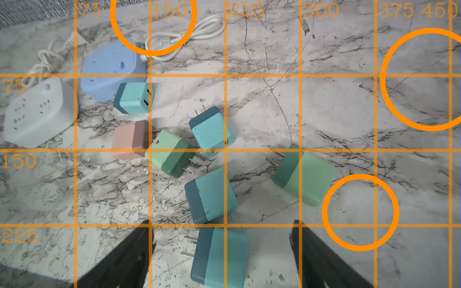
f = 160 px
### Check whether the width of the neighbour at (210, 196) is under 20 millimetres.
No

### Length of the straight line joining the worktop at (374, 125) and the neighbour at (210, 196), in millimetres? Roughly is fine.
199

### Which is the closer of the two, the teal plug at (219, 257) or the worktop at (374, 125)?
teal plug

